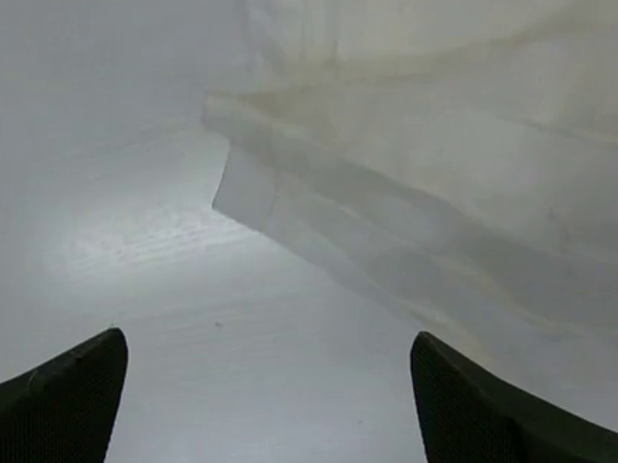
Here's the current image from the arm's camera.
What's the distance to the surface at <100, 443> from the camera position, in centimetres? Format: JSON
=> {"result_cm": 12.5}
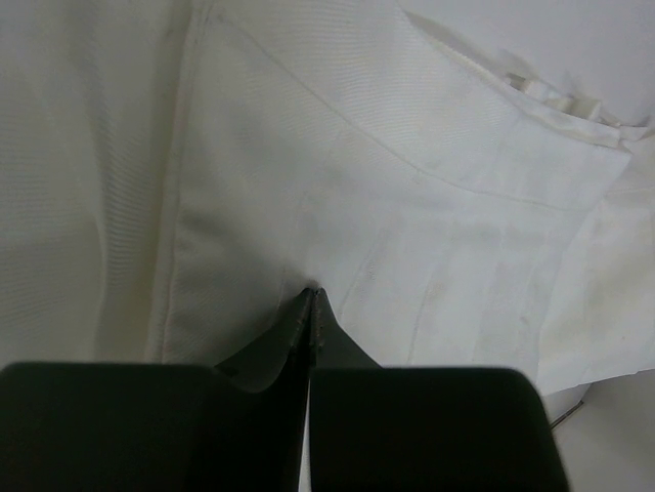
What's the distance to the surface at <524, 47> from the camera position, in centimetres? Format: JSON
=> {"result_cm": 15.9}
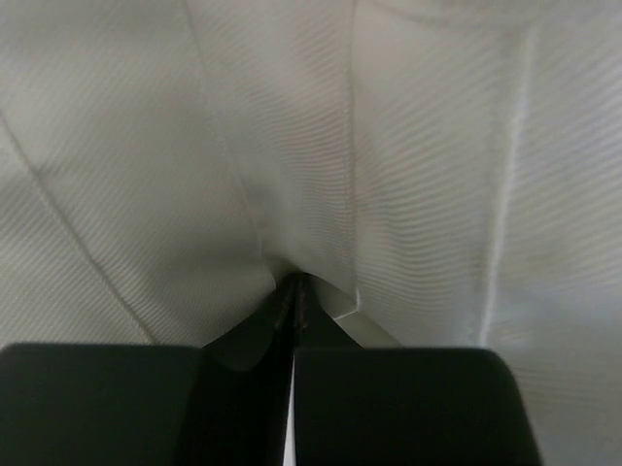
What's the distance to the surface at <68, 21> from the camera position, in centimetres? Format: JSON
=> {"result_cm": 8.0}
